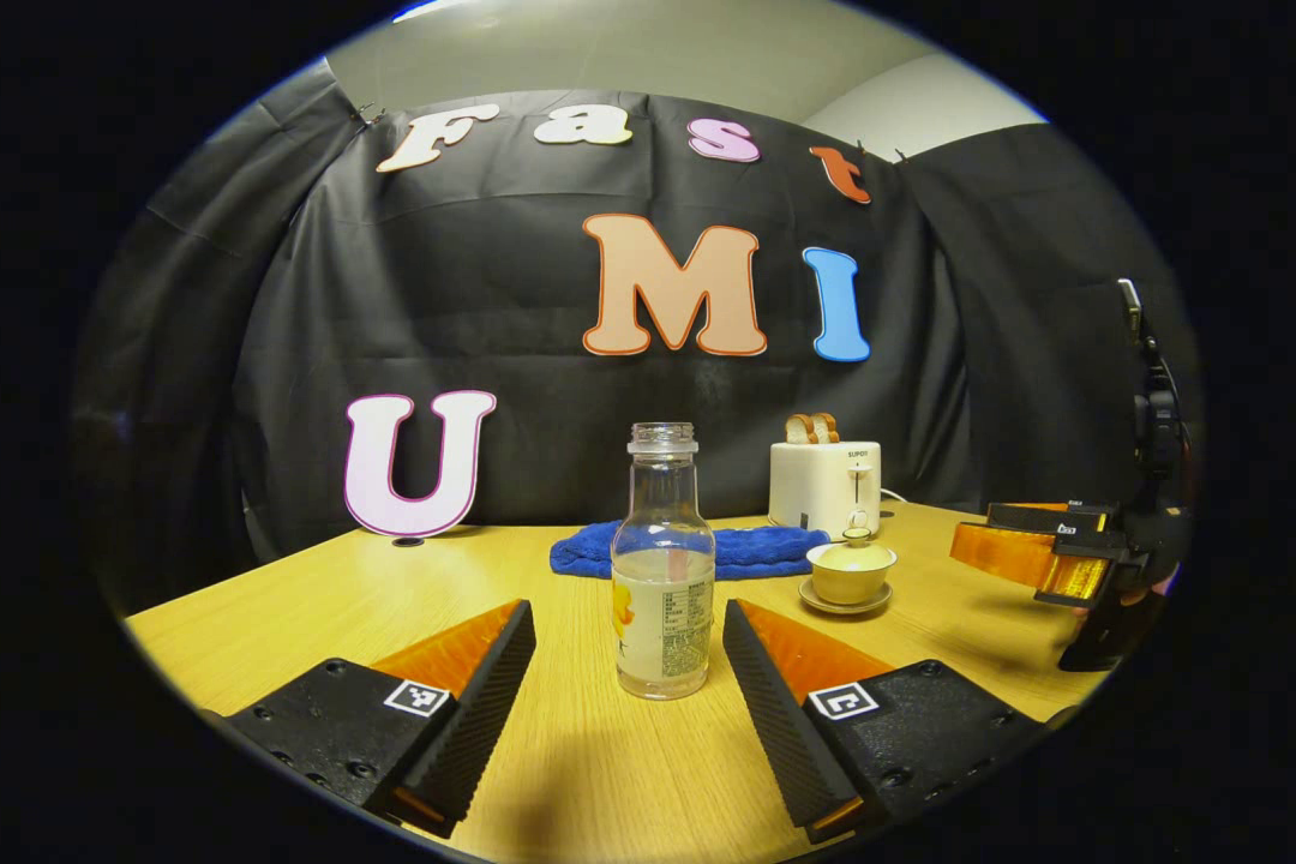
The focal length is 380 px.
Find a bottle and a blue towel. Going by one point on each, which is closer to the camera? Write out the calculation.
Bottle: pixel (664, 538), depth ≈ 18.5 cm
Blue towel: pixel (760, 553), depth ≈ 39.6 cm
Depths: 18.5 < 39.6
Answer: bottle
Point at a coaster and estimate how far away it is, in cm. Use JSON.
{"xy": [808, 589], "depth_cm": 31.2}
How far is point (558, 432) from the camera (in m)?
0.657
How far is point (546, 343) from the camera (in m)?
0.642
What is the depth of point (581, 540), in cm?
45.1
